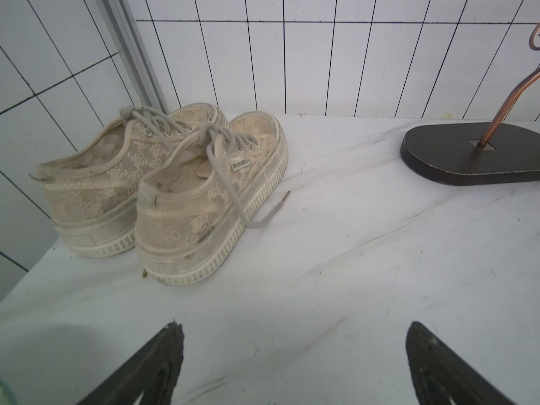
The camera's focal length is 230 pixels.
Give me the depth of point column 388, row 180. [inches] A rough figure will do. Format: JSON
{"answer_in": 11}
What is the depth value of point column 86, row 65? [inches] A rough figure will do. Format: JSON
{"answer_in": 14}
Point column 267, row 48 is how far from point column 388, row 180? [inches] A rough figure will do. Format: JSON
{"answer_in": 11}
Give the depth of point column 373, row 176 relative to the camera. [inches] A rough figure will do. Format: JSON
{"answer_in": 11}
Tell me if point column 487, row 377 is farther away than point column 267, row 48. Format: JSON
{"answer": false}
